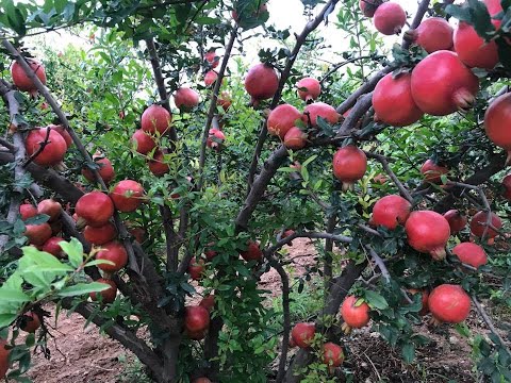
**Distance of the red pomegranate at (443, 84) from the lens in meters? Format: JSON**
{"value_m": 0.921}

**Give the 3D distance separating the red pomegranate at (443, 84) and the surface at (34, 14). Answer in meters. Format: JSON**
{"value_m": 0.708}

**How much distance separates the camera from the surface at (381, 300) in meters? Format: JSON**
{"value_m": 1.205}

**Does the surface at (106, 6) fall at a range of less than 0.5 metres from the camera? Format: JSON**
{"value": false}

